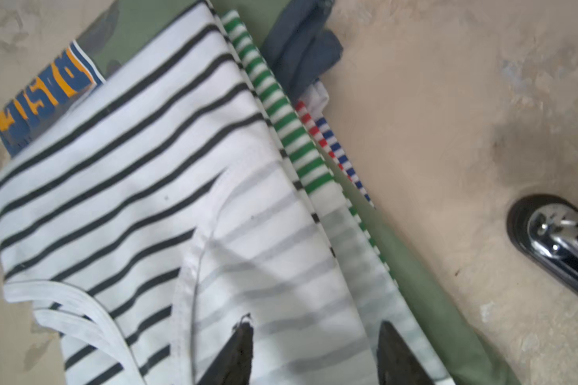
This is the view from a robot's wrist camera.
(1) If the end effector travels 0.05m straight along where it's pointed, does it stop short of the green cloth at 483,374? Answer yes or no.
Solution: no
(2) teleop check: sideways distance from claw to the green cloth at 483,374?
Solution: 0.089m right, more or less.
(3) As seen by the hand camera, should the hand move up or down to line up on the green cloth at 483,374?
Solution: Move the hand down.
